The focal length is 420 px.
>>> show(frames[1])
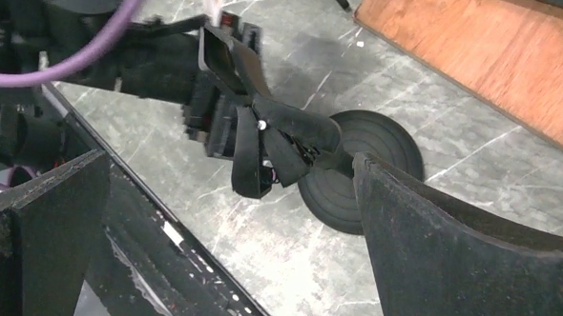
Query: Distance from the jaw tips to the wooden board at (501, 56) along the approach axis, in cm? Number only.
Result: 16.6
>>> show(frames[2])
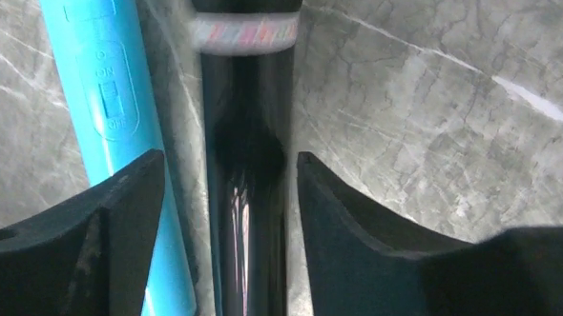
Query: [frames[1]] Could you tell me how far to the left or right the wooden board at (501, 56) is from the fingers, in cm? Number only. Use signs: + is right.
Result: 21.4
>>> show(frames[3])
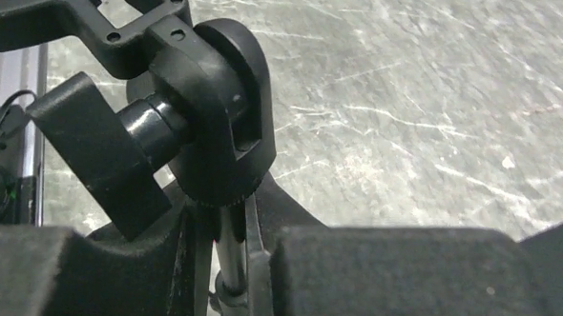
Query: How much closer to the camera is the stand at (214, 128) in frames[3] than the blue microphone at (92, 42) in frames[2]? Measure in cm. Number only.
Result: 6.3
